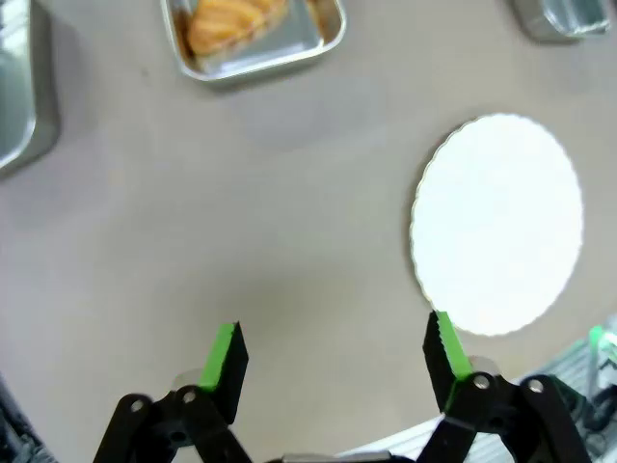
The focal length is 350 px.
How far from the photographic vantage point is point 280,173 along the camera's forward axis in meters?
0.289

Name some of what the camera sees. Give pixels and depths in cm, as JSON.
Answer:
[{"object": "white plate", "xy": [497, 224], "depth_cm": 31.0}, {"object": "container", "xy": [289, 59], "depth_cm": 23.3}]

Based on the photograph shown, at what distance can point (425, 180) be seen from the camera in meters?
0.290

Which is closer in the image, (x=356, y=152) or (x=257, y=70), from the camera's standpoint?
(x=257, y=70)

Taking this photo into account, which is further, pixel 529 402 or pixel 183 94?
pixel 183 94

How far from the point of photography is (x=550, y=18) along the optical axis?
9.36 inches

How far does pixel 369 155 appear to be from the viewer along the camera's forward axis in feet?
0.968

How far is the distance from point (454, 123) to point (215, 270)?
0.843ft

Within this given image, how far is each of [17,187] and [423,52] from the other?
419 millimetres

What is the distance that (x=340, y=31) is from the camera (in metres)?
0.224

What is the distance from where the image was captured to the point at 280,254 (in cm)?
30.0

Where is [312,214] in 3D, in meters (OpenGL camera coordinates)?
(0.004, 0.019, -0.298)

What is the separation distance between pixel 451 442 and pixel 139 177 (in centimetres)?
29.3

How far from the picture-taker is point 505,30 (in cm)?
28.7

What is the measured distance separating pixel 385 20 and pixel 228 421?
32.8 centimetres

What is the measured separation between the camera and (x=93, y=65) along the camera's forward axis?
0.253m

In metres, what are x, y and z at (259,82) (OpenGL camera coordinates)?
(-0.041, 0.130, -0.274)

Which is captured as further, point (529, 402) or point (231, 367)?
point (231, 367)
